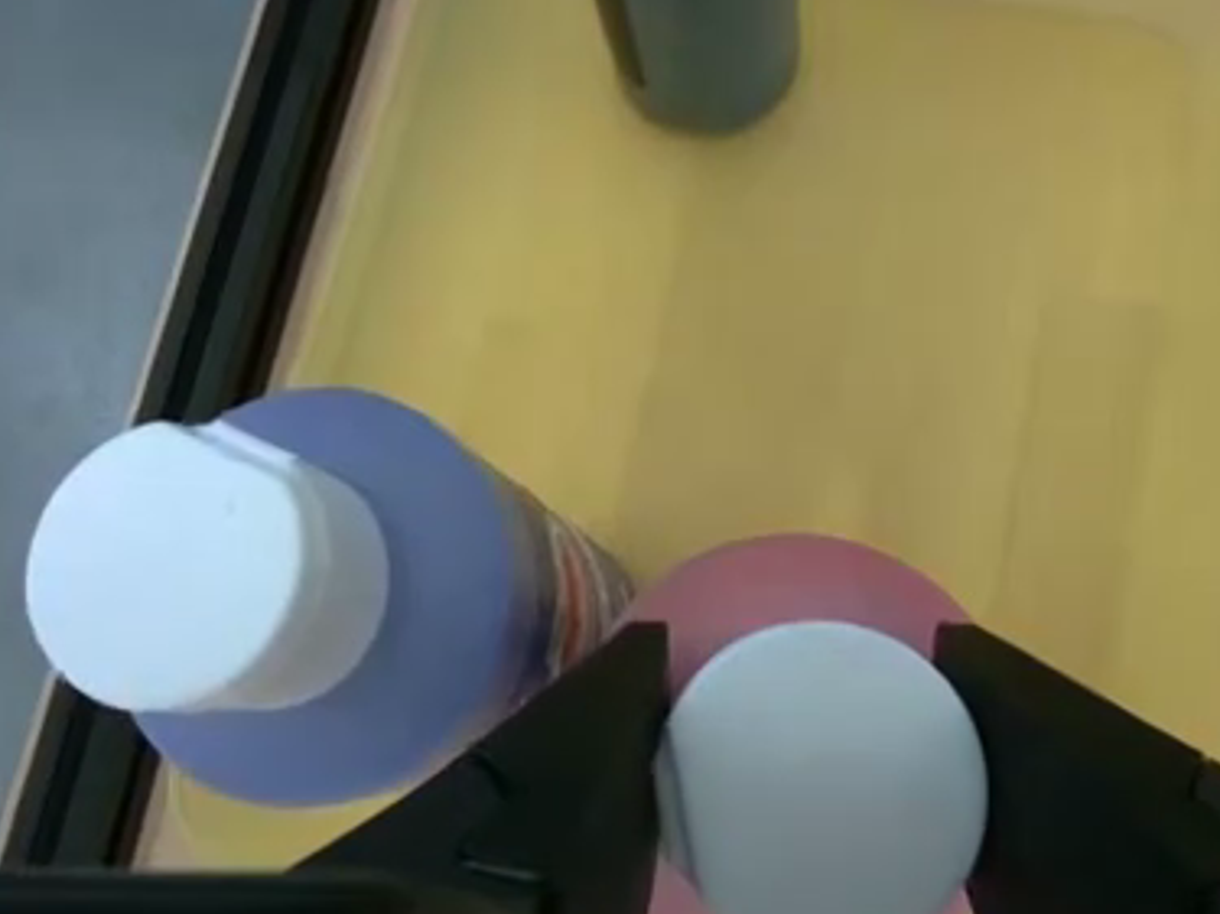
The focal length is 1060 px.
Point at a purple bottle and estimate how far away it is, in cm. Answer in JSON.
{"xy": [310, 590], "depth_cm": 10.0}
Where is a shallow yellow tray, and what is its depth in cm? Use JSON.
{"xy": [902, 323], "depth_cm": 26.4}
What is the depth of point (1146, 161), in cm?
26.7
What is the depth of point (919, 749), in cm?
8.5
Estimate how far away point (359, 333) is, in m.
0.278
